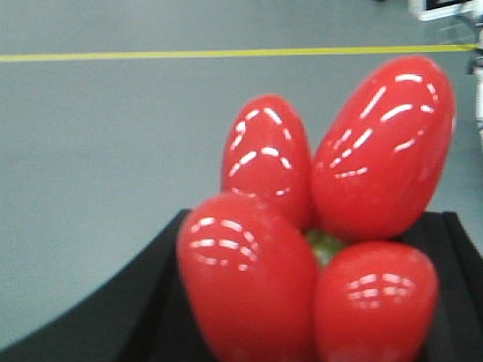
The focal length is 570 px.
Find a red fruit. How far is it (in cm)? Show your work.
Position in the image: (377, 288)
Opposite edges: (314, 317), (431, 317)
Apparent span = 431 - 314 = 117 px
Physical span: about 1.7 cm
Depth = focal length * physical span / apparent span = 570 * 1.7 / 117 = 8.3 cm
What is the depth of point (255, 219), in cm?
9.0
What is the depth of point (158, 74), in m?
2.58
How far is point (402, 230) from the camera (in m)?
0.10
